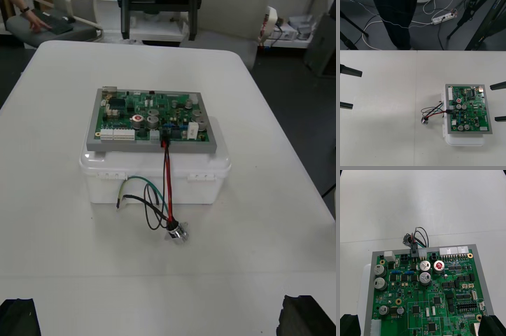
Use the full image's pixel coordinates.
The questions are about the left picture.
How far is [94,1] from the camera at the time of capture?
1641 mm

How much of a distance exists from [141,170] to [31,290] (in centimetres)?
23.5

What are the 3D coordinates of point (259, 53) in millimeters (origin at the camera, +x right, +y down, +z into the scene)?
(986, -1244, 3025)

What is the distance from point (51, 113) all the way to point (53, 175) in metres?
0.23

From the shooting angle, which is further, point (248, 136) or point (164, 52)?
point (164, 52)

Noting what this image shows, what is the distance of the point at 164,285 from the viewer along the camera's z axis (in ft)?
1.32

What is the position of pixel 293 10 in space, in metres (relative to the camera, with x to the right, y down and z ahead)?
(1.333, -1.678, 3.003)

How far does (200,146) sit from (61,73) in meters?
0.63

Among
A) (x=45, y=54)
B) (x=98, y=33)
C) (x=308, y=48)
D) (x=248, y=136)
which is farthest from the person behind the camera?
(x=308, y=48)

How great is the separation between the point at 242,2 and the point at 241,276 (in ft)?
6.10

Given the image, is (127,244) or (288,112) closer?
(127,244)

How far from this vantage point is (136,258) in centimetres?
43.0

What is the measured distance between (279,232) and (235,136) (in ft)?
0.93

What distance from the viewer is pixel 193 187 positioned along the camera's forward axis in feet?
1.54

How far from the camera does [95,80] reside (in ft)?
2.75

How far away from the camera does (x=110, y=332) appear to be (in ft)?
1.14

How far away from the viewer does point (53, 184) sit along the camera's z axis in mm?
527

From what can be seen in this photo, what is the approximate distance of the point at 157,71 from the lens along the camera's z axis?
0.92 m

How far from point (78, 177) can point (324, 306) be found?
0.48 meters

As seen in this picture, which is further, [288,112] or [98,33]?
[288,112]

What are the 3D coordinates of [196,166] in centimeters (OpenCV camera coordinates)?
(4.4, -0.2, 43.4)

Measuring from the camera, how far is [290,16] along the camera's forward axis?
3002mm

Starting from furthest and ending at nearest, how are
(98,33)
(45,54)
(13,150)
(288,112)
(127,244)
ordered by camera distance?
1. (288,112)
2. (98,33)
3. (45,54)
4. (13,150)
5. (127,244)
